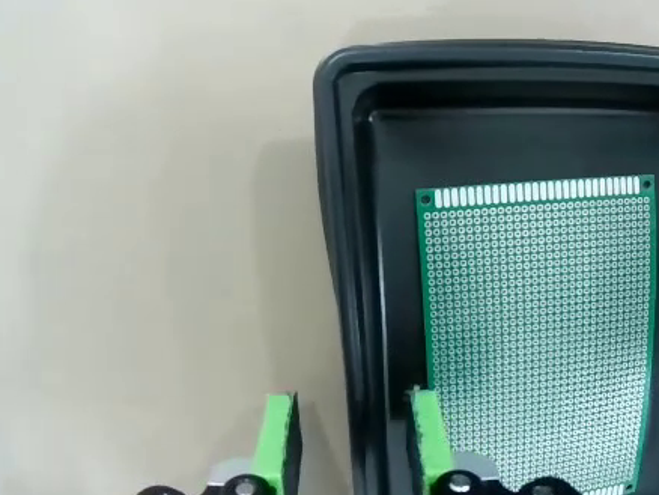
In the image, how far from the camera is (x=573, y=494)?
93mm

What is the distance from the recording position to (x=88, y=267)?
0.170 m

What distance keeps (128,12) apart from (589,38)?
14.9cm

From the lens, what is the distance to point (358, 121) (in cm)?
13.8

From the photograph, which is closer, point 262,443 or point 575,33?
point 262,443

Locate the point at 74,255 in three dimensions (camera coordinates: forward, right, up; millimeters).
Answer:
(169, -86, -2)

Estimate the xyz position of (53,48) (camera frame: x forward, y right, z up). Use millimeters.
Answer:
(160, -94, 68)

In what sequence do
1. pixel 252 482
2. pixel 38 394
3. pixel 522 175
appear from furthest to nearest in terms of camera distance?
pixel 38 394 > pixel 522 175 > pixel 252 482

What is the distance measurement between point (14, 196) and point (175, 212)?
63mm

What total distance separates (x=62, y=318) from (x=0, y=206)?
0.046 metres

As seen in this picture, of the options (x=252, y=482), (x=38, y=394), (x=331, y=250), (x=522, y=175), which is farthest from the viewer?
(x=38, y=394)

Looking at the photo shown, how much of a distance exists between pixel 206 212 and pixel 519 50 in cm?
10.2

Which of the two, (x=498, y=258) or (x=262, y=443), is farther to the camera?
(x=498, y=258)

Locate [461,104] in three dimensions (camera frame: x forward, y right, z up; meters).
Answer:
(0.152, 0.038, 0.042)

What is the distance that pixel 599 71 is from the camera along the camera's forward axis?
127 millimetres

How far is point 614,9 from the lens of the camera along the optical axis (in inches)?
5.88

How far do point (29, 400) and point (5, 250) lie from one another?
57mm

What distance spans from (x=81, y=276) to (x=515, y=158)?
145 millimetres

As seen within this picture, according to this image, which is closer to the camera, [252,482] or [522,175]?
[252,482]

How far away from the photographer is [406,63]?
12.7 cm

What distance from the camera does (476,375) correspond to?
167 mm

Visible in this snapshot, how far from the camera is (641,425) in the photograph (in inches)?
6.59

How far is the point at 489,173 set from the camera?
6.22 inches
